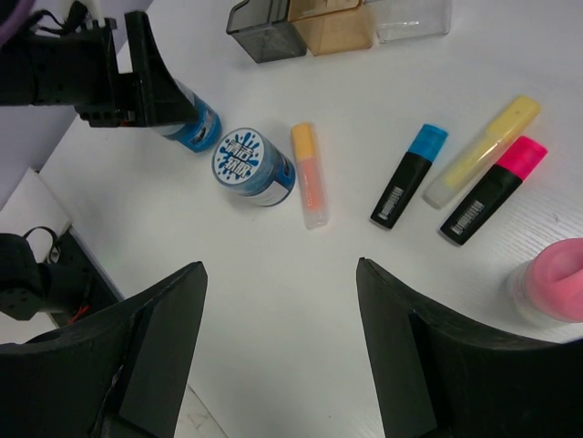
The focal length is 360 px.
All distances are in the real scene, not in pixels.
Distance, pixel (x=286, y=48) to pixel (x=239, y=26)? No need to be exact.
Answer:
60 millimeters
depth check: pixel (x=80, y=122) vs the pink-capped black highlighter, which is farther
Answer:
pixel (x=80, y=122)
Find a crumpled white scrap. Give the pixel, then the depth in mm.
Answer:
not in this picture
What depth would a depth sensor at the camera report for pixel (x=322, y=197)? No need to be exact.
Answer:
375 millimeters
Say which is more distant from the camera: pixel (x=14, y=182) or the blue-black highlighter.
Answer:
pixel (x=14, y=182)
